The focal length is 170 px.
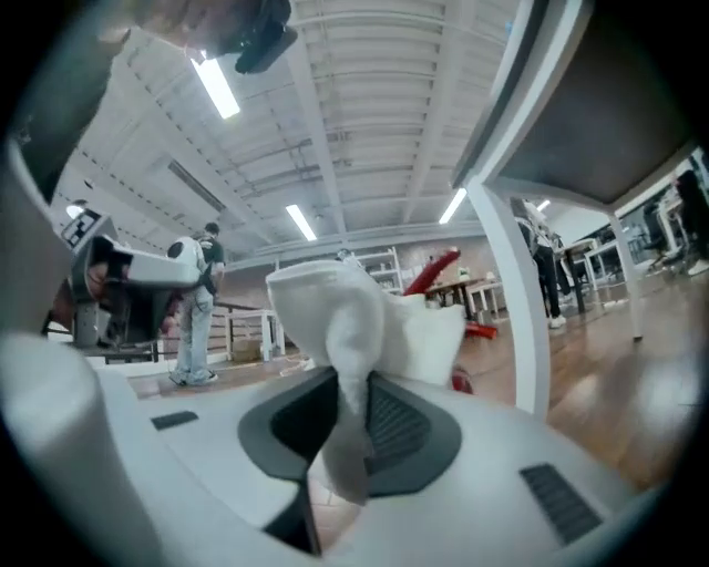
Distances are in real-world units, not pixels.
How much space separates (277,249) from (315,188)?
2041 millimetres

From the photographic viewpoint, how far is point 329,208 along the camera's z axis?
3504 millimetres

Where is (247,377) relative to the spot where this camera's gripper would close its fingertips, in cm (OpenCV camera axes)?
(-106.7, 90.1, 125.5)

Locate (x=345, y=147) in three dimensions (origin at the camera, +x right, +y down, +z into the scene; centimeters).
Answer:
(-15.5, -203.1, 213.3)

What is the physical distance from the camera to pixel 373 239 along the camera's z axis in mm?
4361

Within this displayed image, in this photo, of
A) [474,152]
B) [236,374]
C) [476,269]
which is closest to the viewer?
[474,152]

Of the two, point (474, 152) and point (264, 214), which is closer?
point (474, 152)

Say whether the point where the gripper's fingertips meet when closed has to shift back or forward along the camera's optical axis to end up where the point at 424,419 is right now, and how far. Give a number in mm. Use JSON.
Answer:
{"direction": "back", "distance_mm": 35}

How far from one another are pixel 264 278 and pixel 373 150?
13.174 feet

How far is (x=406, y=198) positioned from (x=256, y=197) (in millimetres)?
2931

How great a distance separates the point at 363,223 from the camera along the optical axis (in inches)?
167.42

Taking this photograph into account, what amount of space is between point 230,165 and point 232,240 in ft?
7.702

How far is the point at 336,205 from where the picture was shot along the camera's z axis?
2990mm

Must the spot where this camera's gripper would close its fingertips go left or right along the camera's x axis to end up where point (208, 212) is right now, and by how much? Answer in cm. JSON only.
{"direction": "left", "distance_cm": 275.0}

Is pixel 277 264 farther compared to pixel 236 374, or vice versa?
pixel 277 264

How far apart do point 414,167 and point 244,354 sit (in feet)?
13.897

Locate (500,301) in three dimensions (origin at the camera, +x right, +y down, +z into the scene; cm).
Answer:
(396.5, 55.4, 371.5)

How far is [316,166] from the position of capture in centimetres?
240.2

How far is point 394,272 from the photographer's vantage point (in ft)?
11.863

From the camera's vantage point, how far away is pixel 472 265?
401.1cm

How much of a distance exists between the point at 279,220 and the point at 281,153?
1789mm

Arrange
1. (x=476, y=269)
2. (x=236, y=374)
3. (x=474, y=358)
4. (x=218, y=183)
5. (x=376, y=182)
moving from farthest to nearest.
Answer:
1. (x=476, y=269)
2. (x=376, y=182)
3. (x=218, y=183)
4. (x=236, y=374)
5. (x=474, y=358)

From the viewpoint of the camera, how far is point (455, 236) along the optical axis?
4252mm

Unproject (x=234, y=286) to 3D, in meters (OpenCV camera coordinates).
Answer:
(-3.550, 0.138, 4.277)

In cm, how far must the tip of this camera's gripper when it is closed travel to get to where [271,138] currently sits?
287.3

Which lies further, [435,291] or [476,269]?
[476,269]

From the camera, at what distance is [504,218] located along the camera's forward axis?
23.2cm
